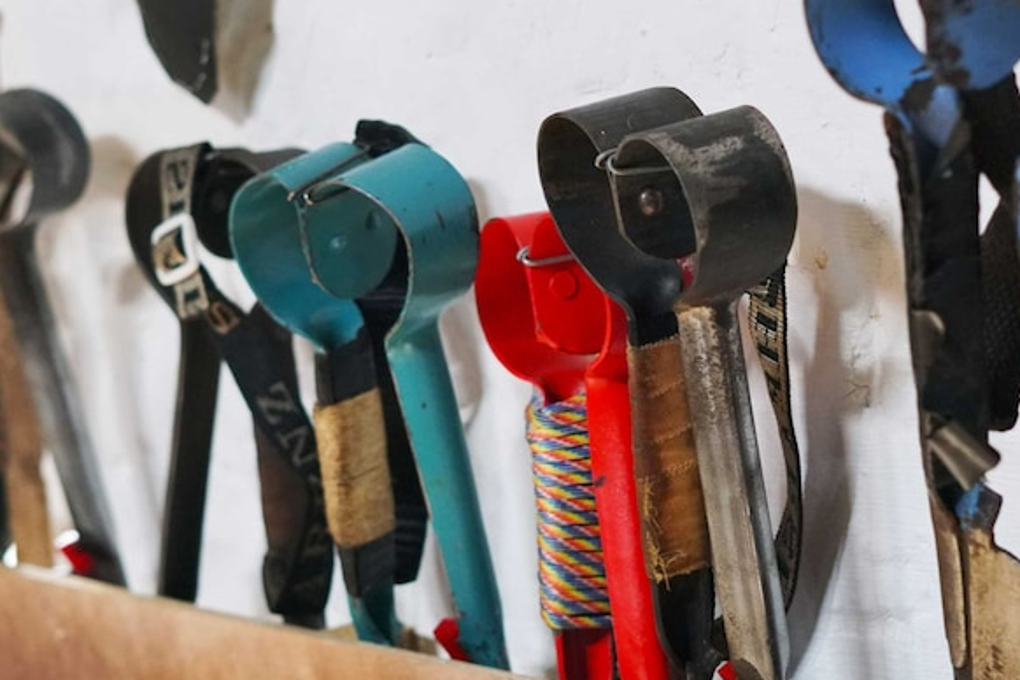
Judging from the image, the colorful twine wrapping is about 9.7 centimetres long.
